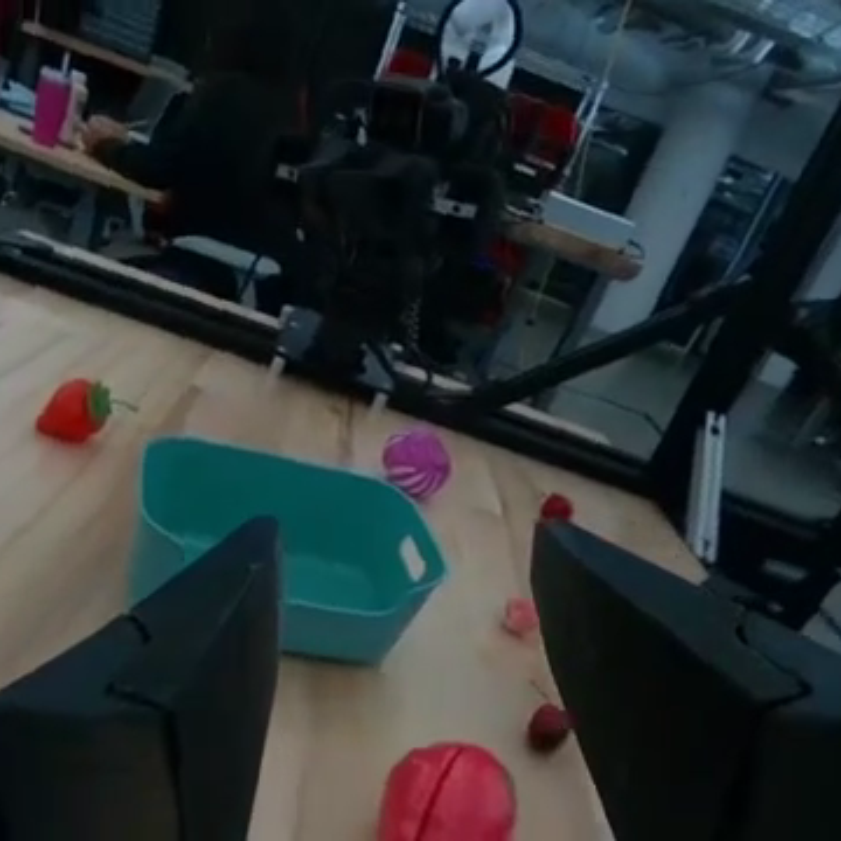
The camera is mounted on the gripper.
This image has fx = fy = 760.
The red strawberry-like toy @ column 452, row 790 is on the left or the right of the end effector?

right

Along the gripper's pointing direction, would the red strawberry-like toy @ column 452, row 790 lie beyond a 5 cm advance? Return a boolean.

true

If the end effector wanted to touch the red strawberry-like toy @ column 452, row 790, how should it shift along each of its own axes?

right: 3.0 cm; down: 16.1 cm; forward: 11.5 cm

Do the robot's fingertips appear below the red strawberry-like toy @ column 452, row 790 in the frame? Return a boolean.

false

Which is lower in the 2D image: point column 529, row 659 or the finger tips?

point column 529, row 659

